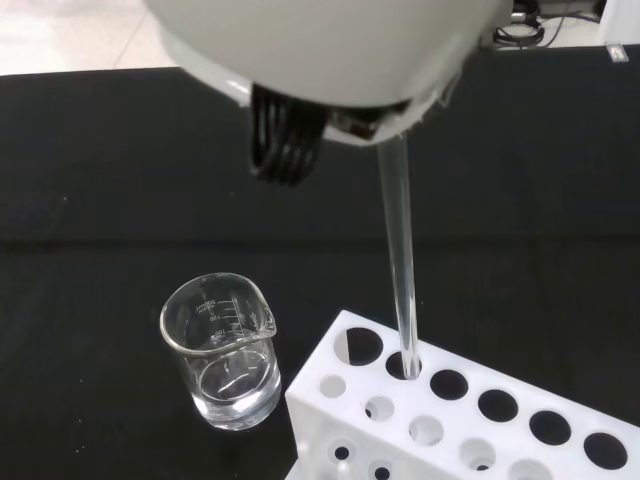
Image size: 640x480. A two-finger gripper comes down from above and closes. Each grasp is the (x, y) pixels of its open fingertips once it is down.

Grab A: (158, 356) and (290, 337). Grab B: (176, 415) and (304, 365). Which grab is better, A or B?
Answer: A

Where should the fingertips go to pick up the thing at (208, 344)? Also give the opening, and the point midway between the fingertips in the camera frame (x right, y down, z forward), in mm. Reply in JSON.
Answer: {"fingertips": [[155, 362], [284, 314]], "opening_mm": 90, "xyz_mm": [-68, 65, 412]}

